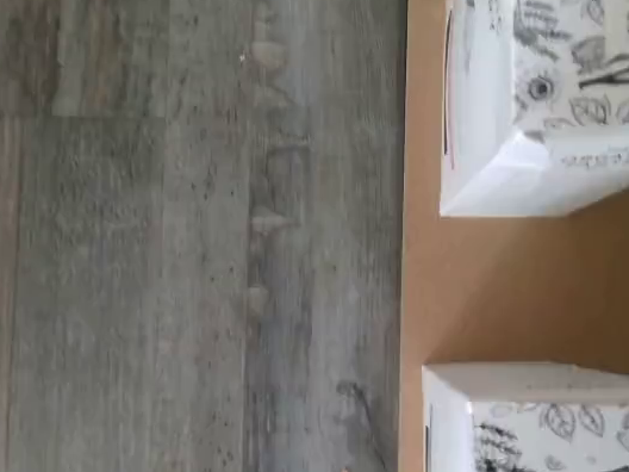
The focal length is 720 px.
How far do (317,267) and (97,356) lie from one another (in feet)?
0.476

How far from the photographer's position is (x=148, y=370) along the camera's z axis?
17.56 inches

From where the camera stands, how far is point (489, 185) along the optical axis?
10.87 inches

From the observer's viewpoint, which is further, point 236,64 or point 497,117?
point 236,64

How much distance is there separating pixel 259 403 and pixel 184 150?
0.165 m

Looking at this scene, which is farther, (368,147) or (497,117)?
(368,147)

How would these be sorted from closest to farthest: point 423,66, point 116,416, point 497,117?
point 497,117
point 423,66
point 116,416

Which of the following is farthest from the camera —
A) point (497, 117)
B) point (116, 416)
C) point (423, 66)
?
point (116, 416)

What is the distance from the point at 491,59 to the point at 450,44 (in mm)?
97

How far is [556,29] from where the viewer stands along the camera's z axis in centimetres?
19.8

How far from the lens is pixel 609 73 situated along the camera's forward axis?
0.635ft

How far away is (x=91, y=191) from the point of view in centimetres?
45.9

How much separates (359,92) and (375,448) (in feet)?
0.731

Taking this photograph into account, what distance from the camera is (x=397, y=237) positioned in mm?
450

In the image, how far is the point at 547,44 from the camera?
198mm

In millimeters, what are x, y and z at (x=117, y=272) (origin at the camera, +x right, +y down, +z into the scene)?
(-122, 23, 453)

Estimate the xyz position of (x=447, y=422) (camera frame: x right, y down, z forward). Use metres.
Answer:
(0.045, 0.063, 0.243)

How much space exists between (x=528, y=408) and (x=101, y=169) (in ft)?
1.130

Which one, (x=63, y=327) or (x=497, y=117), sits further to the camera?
(x=63, y=327)

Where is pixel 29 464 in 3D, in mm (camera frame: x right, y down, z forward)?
(-171, 137, 444)

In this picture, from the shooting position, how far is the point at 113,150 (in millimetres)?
461

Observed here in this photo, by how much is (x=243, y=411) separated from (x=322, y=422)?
48mm

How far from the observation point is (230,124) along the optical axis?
0.461 meters
